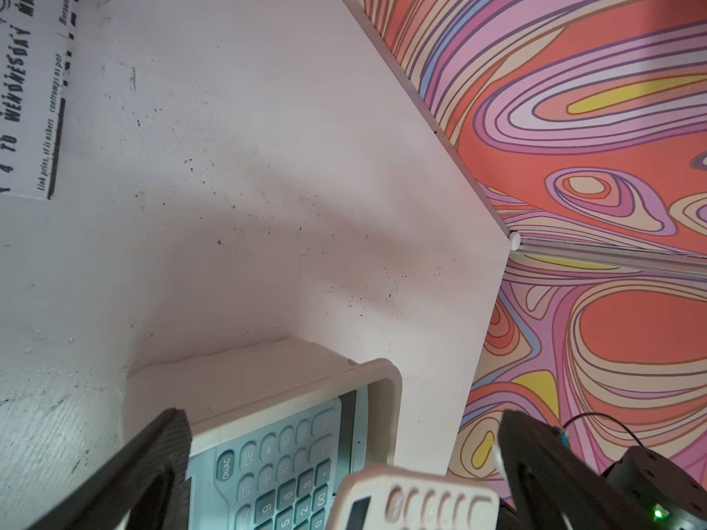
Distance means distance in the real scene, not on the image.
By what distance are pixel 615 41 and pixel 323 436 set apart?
47.5 centimetres

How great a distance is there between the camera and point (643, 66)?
1.056ft

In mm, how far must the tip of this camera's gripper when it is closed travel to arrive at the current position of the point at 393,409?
193

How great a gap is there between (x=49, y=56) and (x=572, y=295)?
3.026ft

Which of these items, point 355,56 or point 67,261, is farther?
point 355,56

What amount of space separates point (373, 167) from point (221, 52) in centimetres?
20.9

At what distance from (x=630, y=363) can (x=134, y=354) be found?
86.0cm

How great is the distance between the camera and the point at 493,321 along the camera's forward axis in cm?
82.7

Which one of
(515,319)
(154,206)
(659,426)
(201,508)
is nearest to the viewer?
(201,508)

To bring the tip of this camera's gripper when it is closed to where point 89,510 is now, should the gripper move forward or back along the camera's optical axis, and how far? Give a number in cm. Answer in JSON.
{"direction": "back", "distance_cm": 3.4}

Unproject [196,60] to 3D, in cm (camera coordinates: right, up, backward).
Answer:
(-13.2, 16.2, -25.2)

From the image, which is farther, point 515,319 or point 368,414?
point 515,319

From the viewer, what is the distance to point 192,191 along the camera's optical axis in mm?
266

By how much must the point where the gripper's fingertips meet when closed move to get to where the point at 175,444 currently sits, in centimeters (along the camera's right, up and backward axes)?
(-5.2, 0.2, 1.1)

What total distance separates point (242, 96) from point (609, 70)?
416 millimetres

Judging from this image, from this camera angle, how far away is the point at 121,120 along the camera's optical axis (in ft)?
0.742

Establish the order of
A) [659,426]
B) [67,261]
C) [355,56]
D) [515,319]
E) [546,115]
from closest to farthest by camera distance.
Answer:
[67,261], [355,56], [546,115], [659,426], [515,319]

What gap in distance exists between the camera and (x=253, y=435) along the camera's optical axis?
0.646 ft

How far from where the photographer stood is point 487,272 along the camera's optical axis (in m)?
0.705

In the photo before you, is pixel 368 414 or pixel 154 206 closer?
pixel 154 206

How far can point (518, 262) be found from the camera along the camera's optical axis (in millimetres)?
834

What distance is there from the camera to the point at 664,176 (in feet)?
1.464

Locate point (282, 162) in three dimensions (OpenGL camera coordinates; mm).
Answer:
(-75, 102, -317)

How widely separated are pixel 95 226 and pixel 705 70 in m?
0.596

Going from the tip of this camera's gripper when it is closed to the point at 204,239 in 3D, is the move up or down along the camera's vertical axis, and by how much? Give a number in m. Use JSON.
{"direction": "up", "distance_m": 0.072}

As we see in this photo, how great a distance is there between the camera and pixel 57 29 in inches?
6.71

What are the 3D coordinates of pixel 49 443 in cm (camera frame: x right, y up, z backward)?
(-22.7, -12.5, -22.9)
